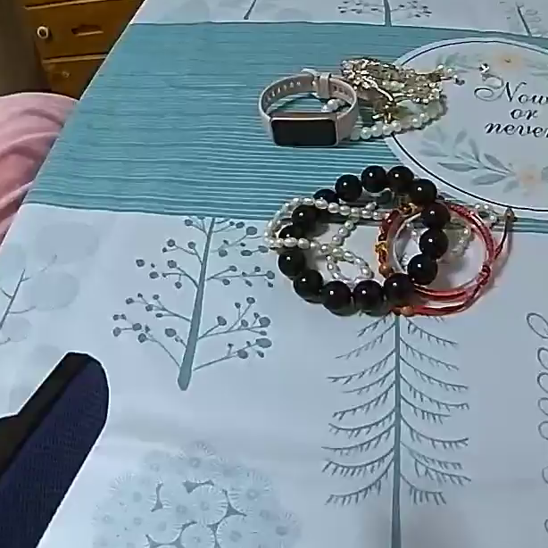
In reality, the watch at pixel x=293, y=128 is 6.9 cm wide.
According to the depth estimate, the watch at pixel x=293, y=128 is 34.2 cm from the camera.
